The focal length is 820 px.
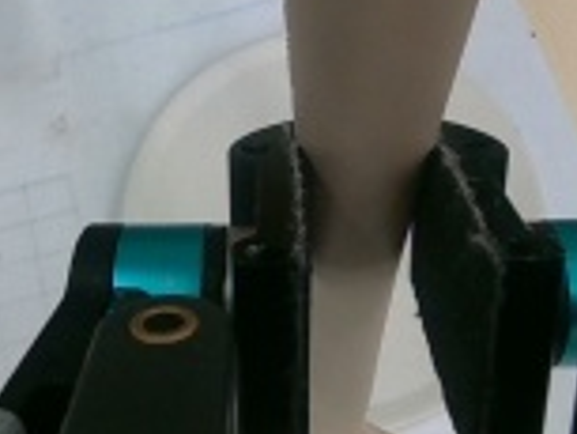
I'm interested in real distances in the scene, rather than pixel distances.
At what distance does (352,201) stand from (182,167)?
32.7 cm

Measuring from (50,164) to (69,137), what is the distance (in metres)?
0.02

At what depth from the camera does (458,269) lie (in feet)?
0.29

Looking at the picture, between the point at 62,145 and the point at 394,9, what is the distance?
38.6 cm

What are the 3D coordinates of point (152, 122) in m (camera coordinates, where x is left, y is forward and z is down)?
(0.073, 0.439, -0.051)

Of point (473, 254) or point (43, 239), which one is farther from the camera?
point (43, 239)

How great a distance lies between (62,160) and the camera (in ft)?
1.42

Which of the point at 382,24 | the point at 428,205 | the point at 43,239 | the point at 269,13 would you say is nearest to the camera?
the point at 382,24

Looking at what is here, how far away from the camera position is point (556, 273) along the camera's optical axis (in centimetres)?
7.5

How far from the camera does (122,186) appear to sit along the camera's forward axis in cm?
42.8

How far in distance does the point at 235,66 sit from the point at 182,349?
1.254 feet

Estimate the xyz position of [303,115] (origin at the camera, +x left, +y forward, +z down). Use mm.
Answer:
(-2, 91, -11)

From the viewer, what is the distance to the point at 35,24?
0.46 metres

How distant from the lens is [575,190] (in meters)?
0.42

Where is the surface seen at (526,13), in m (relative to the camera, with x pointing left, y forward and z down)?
(-0.134, 0.458, -0.115)

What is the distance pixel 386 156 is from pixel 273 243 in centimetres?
2.0

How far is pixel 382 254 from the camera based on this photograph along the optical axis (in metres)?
0.12

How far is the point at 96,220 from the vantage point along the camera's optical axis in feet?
1.39

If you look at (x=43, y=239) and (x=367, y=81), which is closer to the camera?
(x=367, y=81)

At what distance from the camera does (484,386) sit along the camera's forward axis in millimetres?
82

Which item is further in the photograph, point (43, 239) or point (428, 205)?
point (43, 239)

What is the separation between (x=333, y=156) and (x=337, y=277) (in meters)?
0.03

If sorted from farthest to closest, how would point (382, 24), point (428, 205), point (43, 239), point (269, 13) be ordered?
1. point (269, 13)
2. point (43, 239)
3. point (428, 205)
4. point (382, 24)
